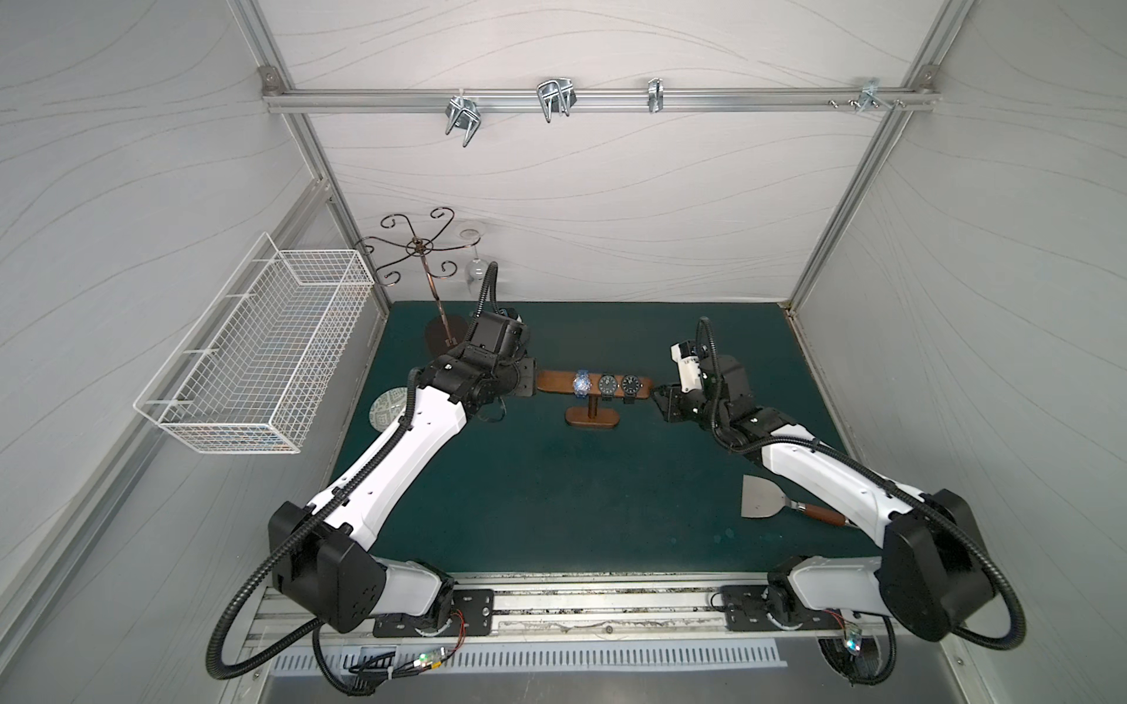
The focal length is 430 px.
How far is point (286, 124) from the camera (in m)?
0.848
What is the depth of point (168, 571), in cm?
59.2
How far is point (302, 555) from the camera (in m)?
0.445
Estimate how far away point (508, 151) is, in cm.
91.2
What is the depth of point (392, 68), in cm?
79.4
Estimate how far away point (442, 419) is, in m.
0.504
